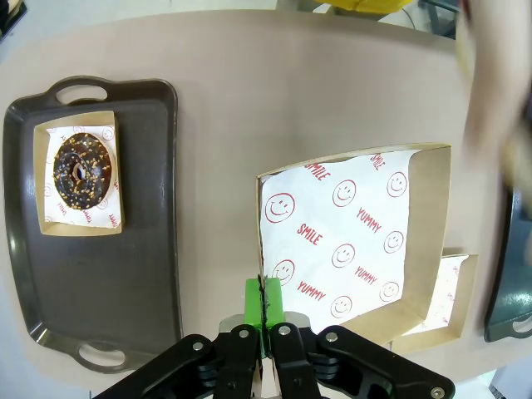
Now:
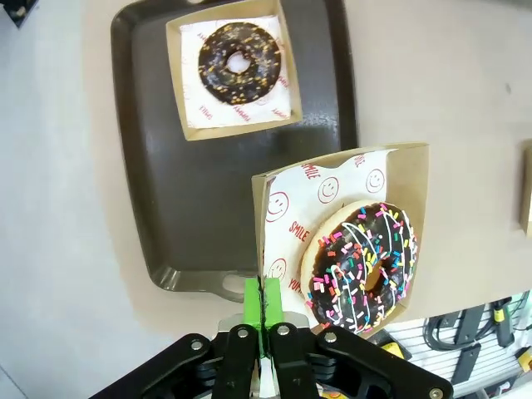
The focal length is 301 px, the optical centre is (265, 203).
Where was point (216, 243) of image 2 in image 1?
[75, 316]
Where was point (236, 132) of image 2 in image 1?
[76, 233]
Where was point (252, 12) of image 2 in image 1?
[97, 122]
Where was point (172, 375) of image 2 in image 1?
on the gripper
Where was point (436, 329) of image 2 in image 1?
out of view
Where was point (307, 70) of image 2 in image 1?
[142, 179]
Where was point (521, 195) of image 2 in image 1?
hidden
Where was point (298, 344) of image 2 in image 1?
on the gripper
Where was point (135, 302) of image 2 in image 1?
[25, 348]
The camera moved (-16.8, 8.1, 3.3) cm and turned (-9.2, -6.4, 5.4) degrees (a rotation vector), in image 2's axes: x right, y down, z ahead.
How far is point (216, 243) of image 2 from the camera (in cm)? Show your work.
Same point in image 1: (75, 316)
Lens distortion: too large to triangulate
Depth ~ 39.7 cm
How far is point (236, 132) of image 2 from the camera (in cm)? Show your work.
Same point in image 1: (76, 233)
Lens distortion: too large to triangulate
Depth ~ 32.3 cm
